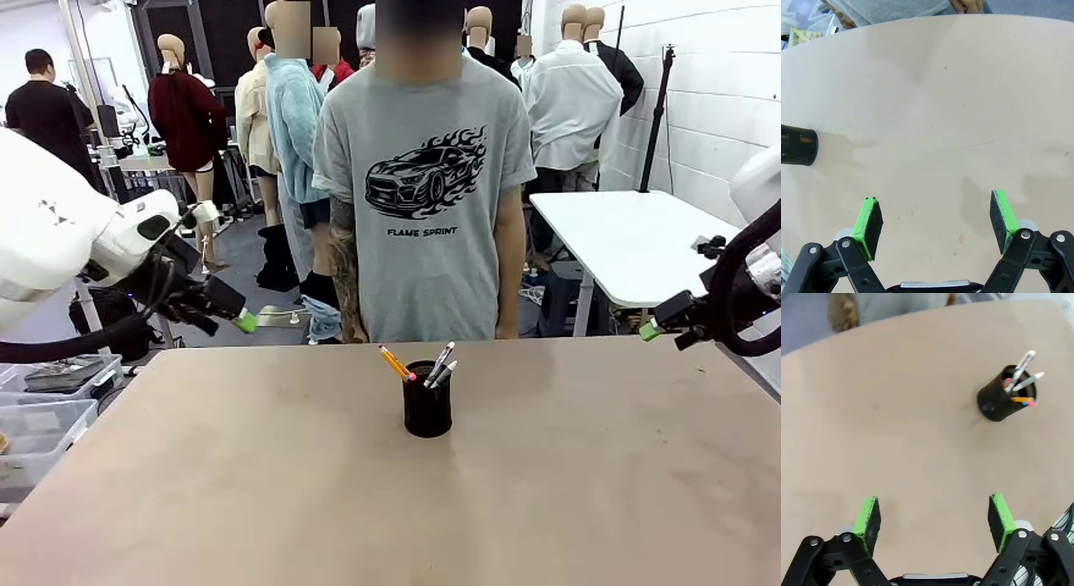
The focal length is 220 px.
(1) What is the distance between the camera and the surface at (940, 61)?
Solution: 30.0 cm
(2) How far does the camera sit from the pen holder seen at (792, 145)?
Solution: 36.4 cm
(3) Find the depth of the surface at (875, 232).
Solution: 12.0 cm
